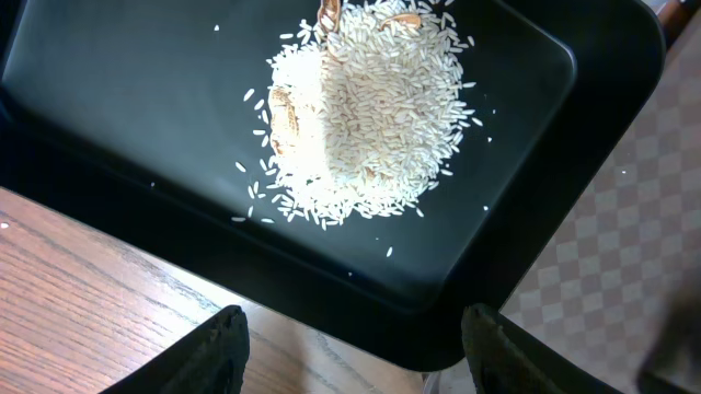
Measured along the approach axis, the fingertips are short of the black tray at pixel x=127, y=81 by 10.8 centimeters.
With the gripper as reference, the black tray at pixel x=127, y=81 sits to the left.
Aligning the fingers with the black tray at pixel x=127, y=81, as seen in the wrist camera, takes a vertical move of 4.8 centimeters up.
